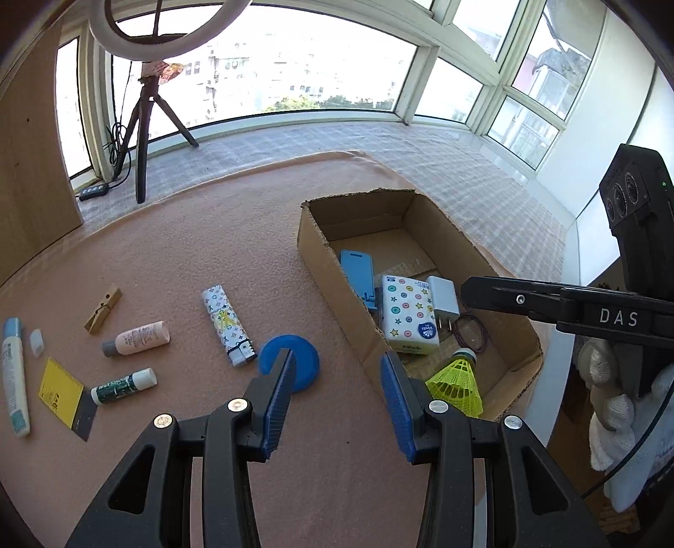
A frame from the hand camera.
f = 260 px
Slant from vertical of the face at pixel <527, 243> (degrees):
90
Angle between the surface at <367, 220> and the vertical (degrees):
14
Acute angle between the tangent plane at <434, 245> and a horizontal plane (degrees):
83
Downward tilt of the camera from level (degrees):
49
